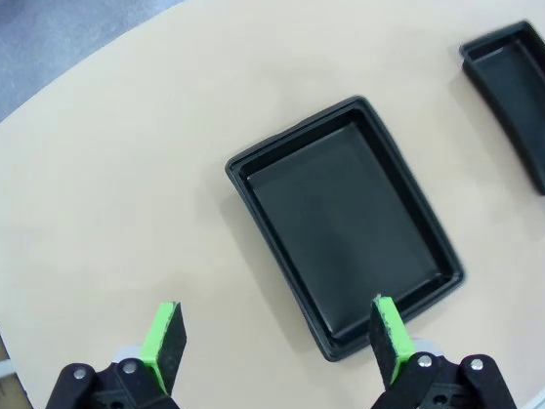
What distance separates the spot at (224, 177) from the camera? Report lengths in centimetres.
Around 32.2 cm.
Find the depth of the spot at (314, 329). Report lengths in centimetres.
Around 26.8 cm.
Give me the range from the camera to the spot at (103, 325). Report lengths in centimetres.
Around 30.6 cm.
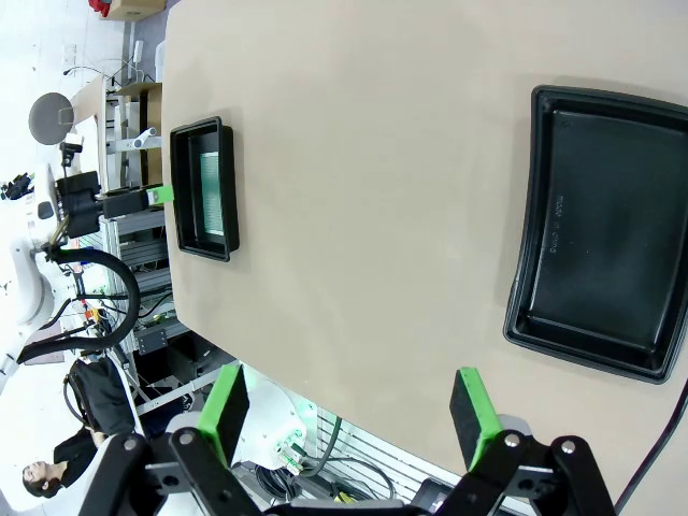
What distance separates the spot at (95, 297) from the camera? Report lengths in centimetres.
Around 134.2 cm.
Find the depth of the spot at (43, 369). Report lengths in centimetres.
Around 220.0 cm.
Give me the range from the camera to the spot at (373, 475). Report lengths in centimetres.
Around 66.2 cm.
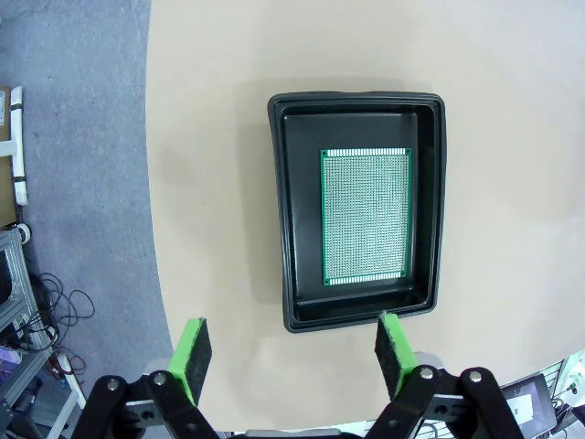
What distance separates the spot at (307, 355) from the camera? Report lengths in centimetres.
Around 31.7 cm.
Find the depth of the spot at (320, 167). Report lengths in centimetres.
Around 26.6 cm.
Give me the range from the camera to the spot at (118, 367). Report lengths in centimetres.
Around 128.9 cm.
